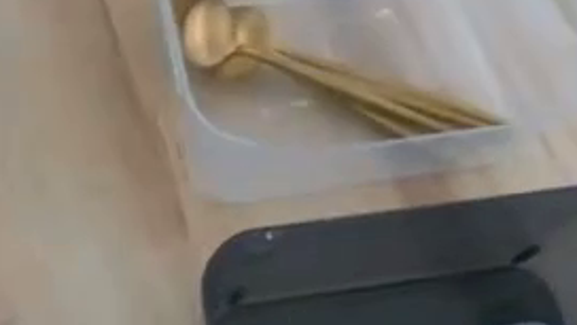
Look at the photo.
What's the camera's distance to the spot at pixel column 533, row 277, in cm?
36.9 centimetres
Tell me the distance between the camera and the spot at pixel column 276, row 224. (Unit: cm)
35.6 centimetres
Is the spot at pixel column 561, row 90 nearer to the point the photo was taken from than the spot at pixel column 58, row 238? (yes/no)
no
